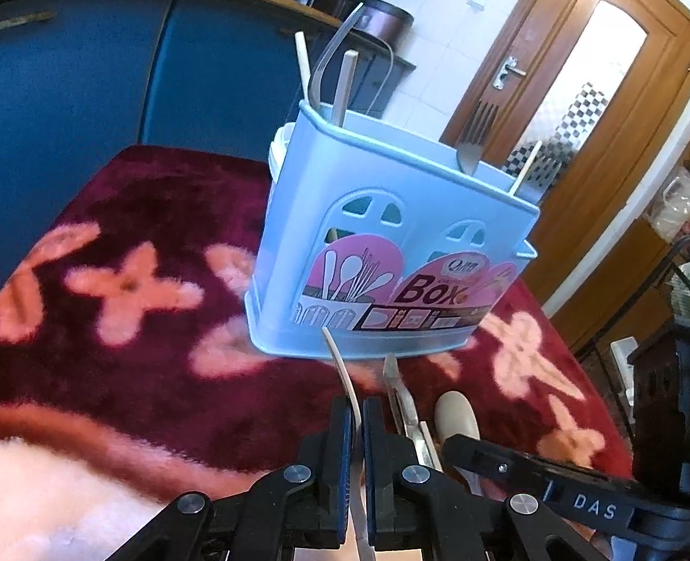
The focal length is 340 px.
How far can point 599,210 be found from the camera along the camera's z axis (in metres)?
1.221

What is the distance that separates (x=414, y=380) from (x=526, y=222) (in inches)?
5.08

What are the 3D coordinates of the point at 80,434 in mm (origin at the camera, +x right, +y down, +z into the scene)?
(-125, 66, 112)

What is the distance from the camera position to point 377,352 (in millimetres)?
234

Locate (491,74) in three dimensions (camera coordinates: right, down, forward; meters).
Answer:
(0.611, -0.911, 1.195)

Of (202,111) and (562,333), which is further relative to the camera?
(562,333)

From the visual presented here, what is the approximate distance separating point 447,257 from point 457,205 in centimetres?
3.1

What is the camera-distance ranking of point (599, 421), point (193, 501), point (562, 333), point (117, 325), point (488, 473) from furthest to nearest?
point (562, 333) → point (599, 421) → point (117, 325) → point (488, 473) → point (193, 501)

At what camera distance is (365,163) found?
14.0cm

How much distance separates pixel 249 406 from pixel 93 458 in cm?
8.7

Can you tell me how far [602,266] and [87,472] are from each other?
1.661 m

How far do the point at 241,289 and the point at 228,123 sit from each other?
1.999 feet

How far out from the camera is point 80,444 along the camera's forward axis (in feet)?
0.356

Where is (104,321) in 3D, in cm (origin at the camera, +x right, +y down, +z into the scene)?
(-14.5, 2.0, 17.0)

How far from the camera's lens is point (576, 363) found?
0.341m

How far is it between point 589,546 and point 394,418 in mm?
156

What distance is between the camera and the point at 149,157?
341 millimetres

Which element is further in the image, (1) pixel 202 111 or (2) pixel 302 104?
(1) pixel 202 111

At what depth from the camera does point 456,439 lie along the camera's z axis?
165 millimetres

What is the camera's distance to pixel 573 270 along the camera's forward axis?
4.553 feet

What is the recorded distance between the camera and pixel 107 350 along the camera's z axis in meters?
0.155

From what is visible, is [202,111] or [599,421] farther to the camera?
[202,111]

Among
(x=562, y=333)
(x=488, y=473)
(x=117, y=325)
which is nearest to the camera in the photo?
(x=488, y=473)
